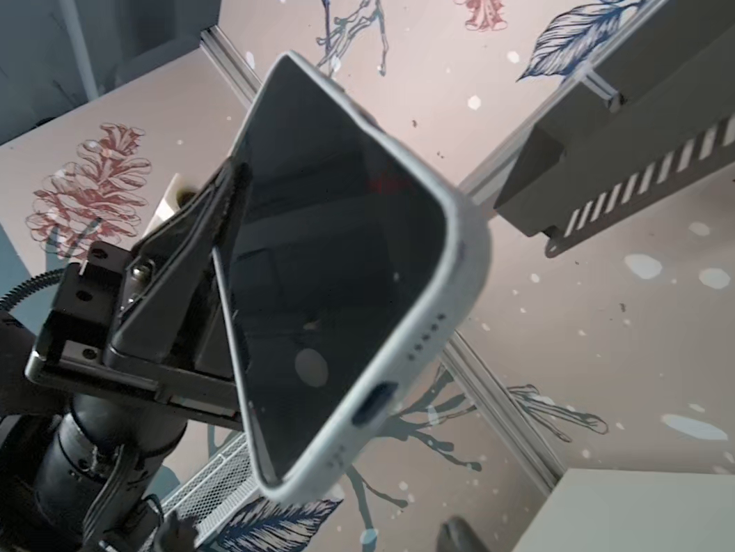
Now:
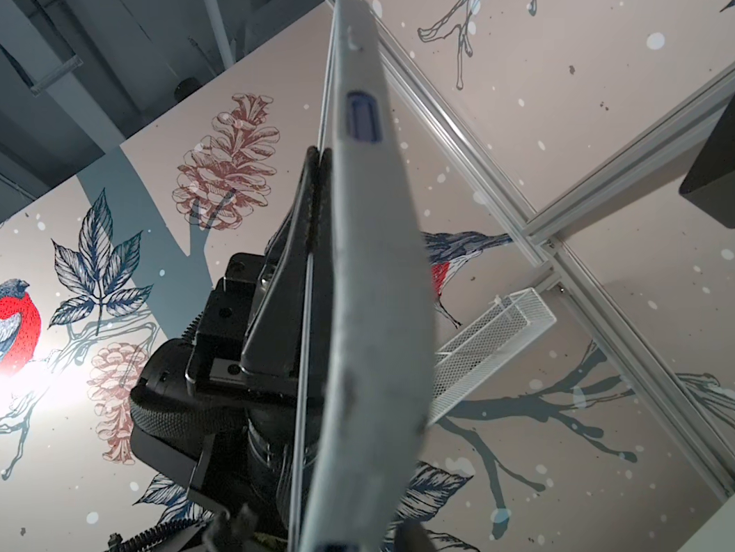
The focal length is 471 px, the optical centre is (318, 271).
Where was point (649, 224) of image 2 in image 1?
hidden
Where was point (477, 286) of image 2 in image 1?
hidden
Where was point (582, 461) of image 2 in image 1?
[438, 475]
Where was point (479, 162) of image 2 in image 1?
hidden
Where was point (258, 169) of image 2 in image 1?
[127, 199]
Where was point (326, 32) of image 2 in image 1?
[200, 75]
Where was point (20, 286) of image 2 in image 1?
out of view
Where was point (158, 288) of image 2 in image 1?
hidden
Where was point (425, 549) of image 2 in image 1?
on the gripper
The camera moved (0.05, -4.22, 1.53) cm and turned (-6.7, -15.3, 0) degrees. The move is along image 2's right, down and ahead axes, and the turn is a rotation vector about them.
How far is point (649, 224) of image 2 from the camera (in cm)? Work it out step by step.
In image 1: hidden, so can't triangulate
Depth ≈ 57.4 cm
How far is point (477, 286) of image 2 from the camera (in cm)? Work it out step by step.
In image 1: hidden, so can't triangulate
Depth ≈ 74.5 cm
